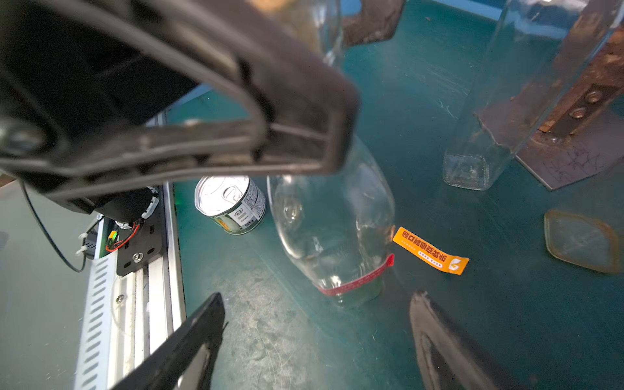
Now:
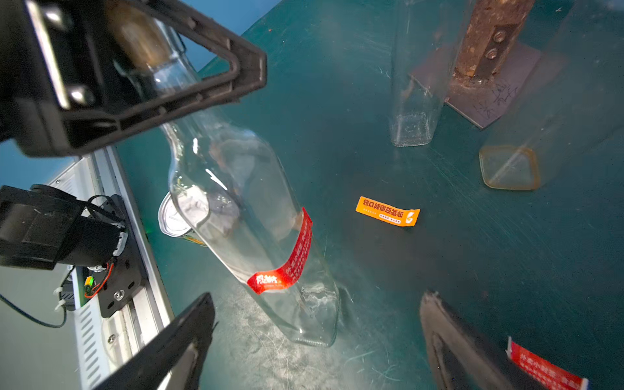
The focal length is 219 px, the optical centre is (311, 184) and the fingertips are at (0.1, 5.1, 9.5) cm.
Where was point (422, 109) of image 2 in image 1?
[483, 153]
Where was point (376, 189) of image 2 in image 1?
[418, 224]
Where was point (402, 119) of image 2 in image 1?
[461, 158]
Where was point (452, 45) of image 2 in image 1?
[544, 96]
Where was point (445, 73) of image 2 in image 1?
[526, 123]
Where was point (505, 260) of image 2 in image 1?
[564, 346]
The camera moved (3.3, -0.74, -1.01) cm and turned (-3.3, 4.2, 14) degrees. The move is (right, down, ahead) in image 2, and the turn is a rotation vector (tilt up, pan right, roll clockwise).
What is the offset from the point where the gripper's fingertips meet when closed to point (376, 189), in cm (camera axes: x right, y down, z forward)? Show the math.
Match in image 1: (418, 224)
Lens distortion: small
Without the rotation = (418, 224) rotated by (3.3, -4.2, -14) degrees = (403, 186)
Shift in x = 403 - 376 = 27 px
Pixels from centre = 403 - 311 = 92 px
Depth = (focal length * move right - pixels from centre * move ahead) / shift = (219 * 3.3 - 92 * (-1.01)) / 27 = (722.7 - (-92.92)) / 27 = 815.62 / 27 = 30.2 cm
Right of the camera = (x - centre x) * depth / focal length = (376 - 311) * 30.2 / 219 = 9.0 cm
Down from the camera = (y - centre y) * depth / focal length = (189 - 184) * 30.2 / 219 = 0.7 cm
From the fingertips = (right, down, depth) - fingertips = (9.0, 0.7, 30.2) - (0.1, 5.1, 9.5) = (8.9, -4.4, 20.7) cm
Between the fingers? no
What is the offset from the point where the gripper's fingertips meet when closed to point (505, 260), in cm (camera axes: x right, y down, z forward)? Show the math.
Match in image 1: (564, 346)
Lens distortion: small
Without the rotation = (564, 346) rotated by (3.3, -4.2, -14) degrees = (549, 260)
Shift in x = 549 - 505 = 44 px
Pixels from centre = 549 - 311 = 238 px
Depth = (focal length * move right - pixels from centre * move ahead) / shift = (219 * 3.3 - 238 * (-1.01)) / 44 = (722.7 - (-240.38)) / 44 = 963.08 / 44 = 21.9 cm
Right of the camera ~ 19.4 cm
Down from the camera ~ 7.2 cm
From the fingertips = (right, down, depth) - fingertips = (19.4, 7.2, 21.9) - (0.1, 5.1, 9.5) = (19.3, 2.1, 12.4) cm
Between the fingers? no
